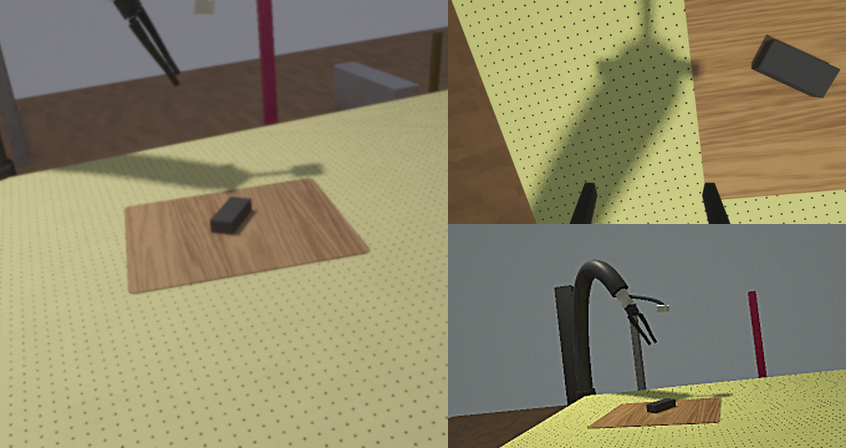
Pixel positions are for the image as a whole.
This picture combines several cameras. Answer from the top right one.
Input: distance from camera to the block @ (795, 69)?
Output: approx. 25.6 centimeters
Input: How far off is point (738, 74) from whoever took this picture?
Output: approx. 28.5 centimeters
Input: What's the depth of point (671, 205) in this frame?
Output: approx. 32.2 centimeters
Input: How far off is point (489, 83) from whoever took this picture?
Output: approx. 31.9 centimeters
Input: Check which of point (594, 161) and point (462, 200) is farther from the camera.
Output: point (462, 200)
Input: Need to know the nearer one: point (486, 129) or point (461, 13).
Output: point (461, 13)
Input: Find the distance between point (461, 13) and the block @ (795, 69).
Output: approx. 45.0 centimeters
